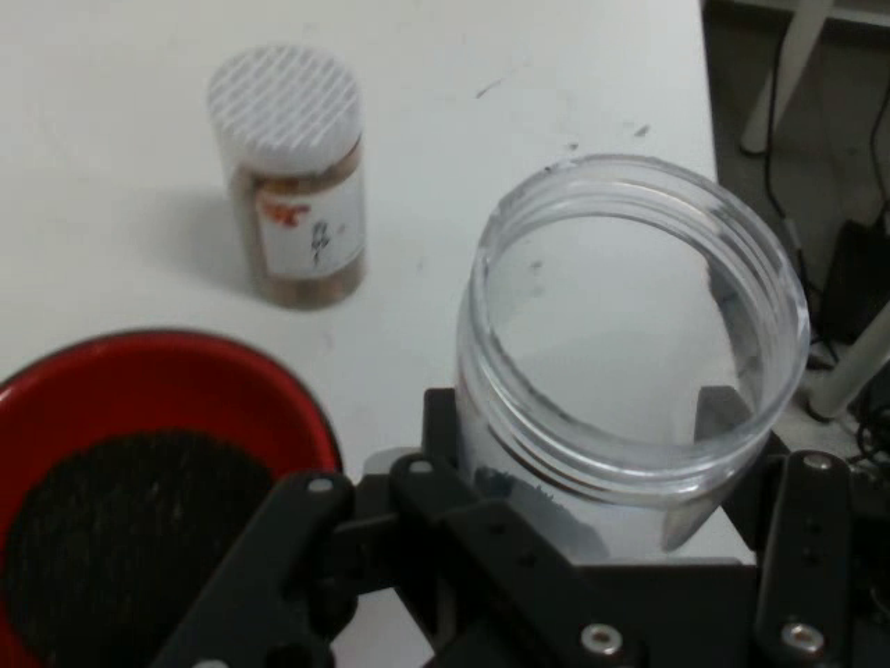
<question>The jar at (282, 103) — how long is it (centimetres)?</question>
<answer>12.9 centimetres or so.</answer>
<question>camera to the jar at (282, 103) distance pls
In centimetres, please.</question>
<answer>Around 35.5 centimetres.</answer>
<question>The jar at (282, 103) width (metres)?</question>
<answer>Probably around 0.060 metres.</answer>
